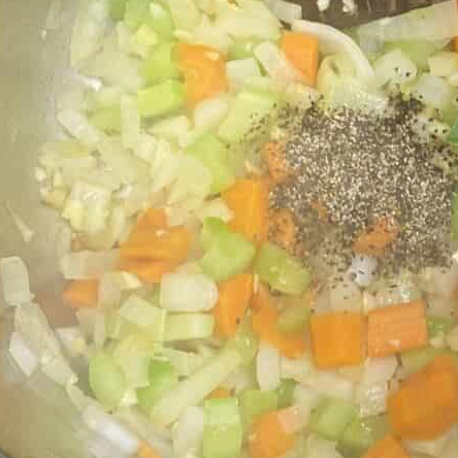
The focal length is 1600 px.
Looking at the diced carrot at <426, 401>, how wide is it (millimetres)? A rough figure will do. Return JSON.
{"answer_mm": 17}
